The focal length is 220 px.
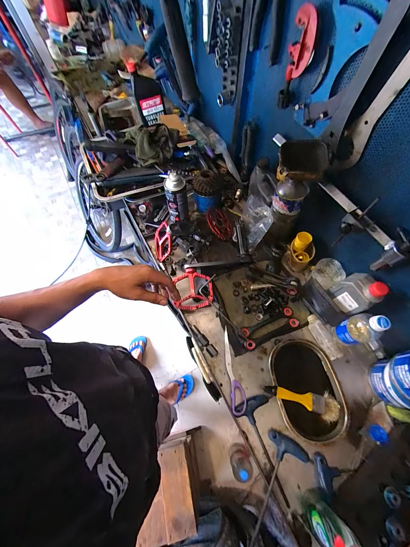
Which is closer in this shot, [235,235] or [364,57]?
[364,57]

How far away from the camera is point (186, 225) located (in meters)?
0.680

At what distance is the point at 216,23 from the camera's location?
19.99 inches

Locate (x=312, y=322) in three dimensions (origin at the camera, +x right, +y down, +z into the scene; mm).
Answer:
(284, 129, 584)

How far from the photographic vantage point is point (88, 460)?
20.8cm

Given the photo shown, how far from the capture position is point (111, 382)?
0.376m

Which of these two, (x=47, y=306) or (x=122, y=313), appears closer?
(x=47, y=306)

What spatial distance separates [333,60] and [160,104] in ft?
2.124

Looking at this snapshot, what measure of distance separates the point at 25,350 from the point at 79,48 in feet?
5.792

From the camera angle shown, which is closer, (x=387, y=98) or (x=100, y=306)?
(x=387, y=98)

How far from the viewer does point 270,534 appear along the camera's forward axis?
0.807 m

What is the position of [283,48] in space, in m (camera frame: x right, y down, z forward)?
(0.167, -0.474, 0.462)

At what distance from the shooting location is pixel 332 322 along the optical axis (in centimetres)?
56.0

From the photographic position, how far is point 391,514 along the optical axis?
0.397 m

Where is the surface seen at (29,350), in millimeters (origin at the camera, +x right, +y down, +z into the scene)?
(-193, 84, 243)

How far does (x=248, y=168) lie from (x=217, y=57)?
11.49 inches

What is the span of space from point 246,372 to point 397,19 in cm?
65.2

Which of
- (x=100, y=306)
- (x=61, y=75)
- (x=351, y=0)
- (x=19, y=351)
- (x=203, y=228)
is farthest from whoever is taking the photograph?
(x=100, y=306)

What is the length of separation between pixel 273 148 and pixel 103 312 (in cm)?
154.9

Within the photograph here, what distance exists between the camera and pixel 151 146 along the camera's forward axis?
2.377ft

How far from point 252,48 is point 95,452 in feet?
2.661

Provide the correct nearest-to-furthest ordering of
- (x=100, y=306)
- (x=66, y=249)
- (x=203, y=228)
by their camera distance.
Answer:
(x=203, y=228)
(x=100, y=306)
(x=66, y=249)

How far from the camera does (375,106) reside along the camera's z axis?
36.3 cm
